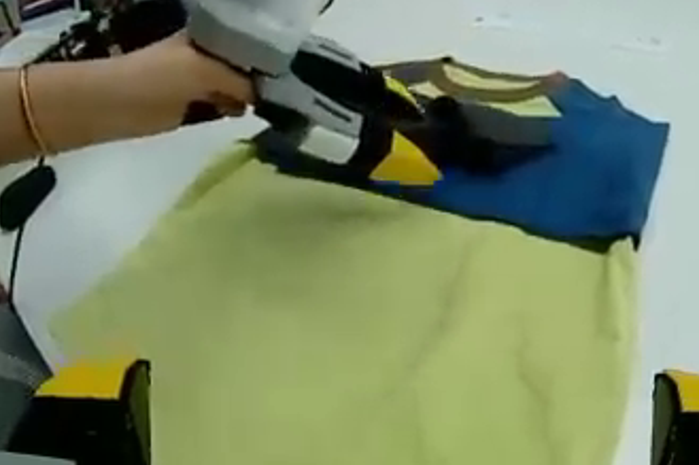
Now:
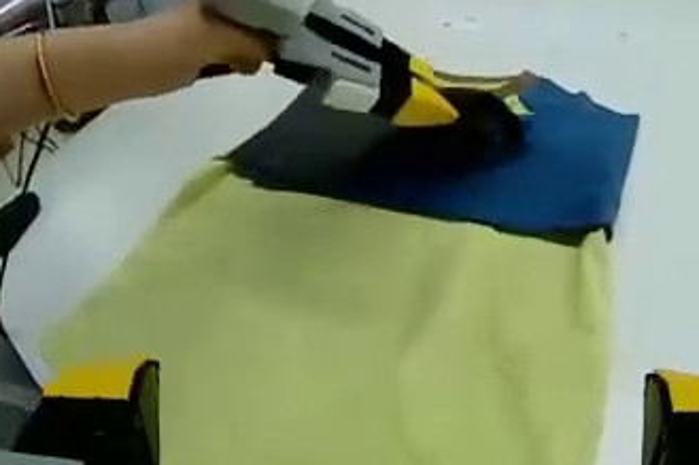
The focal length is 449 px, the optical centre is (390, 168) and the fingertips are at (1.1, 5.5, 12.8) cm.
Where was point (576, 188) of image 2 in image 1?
[605, 194]
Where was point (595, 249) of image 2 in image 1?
[622, 257]
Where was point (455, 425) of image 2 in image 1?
[469, 428]
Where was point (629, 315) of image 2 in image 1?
[651, 323]
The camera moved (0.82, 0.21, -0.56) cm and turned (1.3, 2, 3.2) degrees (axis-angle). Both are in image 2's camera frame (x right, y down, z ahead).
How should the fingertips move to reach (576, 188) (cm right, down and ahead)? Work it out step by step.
In image 1: (605, 194)
Lens distortion: too large to triangulate
Depth ≈ 28.5 cm
Right of the camera ≈ 12.6 cm
Down from the camera ≈ 1.3 cm
Offset = (right, down, depth) - fingertips = (12.6, 1.3, 28.5) - (1.1, 5.5, 12.8) = (11.5, -4.2, 15.7) cm
Between the fingers? no
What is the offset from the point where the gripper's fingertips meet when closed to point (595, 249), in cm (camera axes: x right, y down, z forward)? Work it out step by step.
In image 1: (622, 257)
Lens distortion: too large to triangulate
Depth ≈ 23.9 cm
Right of the camera ≈ 12.0 cm
Down from the camera ≈ 4.7 cm
Offset = (right, down, depth) - fingertips = (12.0, 4.7, 23.9) - (1.1, 5.5, 12.8) = (10.9, -0.8, 11.1) cm
Between the fingers? no
